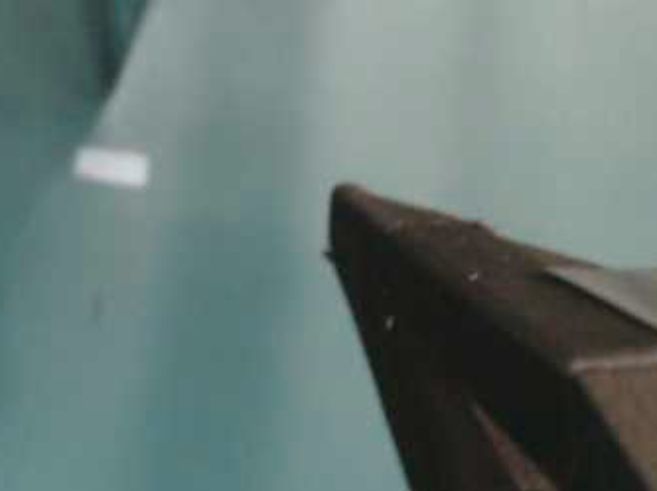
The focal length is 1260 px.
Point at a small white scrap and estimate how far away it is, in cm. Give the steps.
Location: (105, 166)
Endpoints: (76, 163), (148, 172)
Size in pixels = sqrt((148 - 76)^2 + (172 - 163)^2) = 73 px
Physical size: about 1.8 cm
Distance from the camera = focal length * physical size / size in pixels = 1260 * 1.8 / 73 = 31.1 cm
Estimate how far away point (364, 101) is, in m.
0.324
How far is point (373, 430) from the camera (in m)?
0.283
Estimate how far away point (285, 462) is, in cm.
27.5
